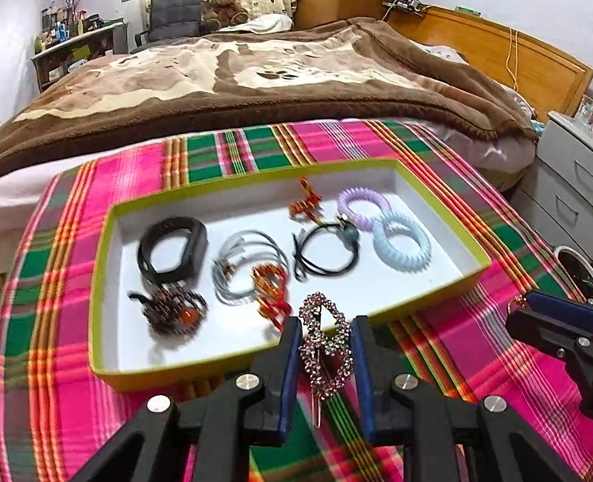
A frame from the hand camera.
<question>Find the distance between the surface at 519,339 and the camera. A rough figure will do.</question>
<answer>Approx. 119 mm</answer>
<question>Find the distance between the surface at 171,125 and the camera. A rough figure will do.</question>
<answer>Approx. 451 mm</answer>
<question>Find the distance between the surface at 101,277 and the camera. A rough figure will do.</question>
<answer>Approx. 174 mm</answer>
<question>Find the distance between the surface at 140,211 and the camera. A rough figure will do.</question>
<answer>Approx. 229 mm</answer>
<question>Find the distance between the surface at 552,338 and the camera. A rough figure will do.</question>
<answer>Approx. 100 mm</answer>
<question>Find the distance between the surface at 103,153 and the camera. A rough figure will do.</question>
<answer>Approx. 423 mm</answer>
